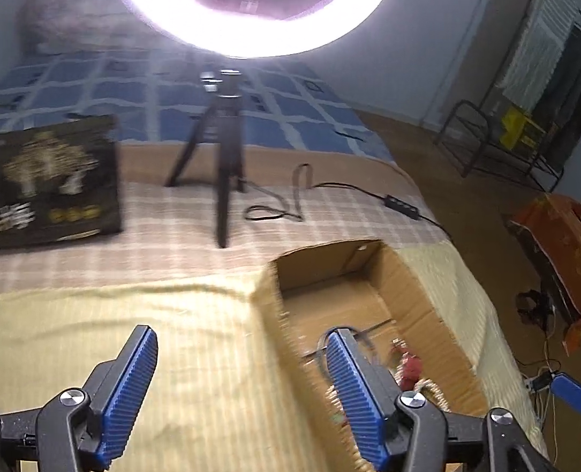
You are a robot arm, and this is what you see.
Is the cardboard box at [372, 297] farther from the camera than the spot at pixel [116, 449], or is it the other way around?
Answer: The cardboard box at [372, 297] is the farther one.
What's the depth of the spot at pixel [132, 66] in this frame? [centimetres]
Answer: Depth: 73.4 cm.
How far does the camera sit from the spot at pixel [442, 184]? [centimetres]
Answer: Maybe 156.0 cm.
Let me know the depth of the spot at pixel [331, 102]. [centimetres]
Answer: 91.8 cm, roughly.
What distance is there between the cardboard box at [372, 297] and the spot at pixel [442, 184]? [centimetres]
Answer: Roughly 138.9 cm.
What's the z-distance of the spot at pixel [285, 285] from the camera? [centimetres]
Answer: Close to 35.4 cm.
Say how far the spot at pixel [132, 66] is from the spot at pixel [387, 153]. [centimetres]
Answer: 70.0 cm or so.
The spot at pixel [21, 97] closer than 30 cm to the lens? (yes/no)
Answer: no
